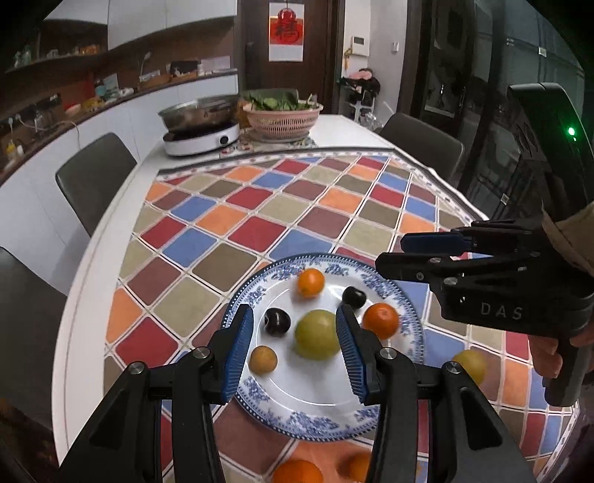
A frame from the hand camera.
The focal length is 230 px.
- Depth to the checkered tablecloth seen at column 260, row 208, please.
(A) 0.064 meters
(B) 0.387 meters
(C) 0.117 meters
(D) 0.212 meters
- (B)
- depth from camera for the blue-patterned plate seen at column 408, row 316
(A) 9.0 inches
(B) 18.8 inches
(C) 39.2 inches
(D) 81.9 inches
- (A)
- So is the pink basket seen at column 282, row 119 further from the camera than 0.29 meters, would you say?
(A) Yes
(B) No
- (A)
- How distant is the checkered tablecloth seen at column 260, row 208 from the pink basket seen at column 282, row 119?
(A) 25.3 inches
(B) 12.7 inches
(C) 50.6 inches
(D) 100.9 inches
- (B)
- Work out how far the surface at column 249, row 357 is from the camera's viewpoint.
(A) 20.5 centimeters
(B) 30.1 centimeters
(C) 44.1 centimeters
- (A)
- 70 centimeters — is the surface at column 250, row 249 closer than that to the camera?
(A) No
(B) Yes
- (B)
